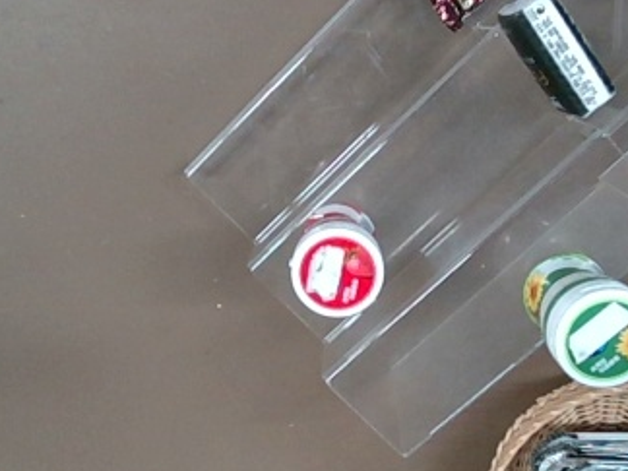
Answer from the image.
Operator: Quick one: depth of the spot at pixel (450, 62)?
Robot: 56.9 centimeters
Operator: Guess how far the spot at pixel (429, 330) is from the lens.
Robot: 52.8 centimeters
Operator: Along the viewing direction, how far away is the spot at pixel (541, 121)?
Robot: 57.7 centimeters
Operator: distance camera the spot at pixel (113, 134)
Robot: 59.2 centimeters
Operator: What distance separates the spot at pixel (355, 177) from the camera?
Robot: 59.0 centimeters
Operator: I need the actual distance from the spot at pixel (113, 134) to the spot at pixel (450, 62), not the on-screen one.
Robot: 25.8 centimeters
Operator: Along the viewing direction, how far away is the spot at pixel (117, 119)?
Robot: 58.8 centimeters
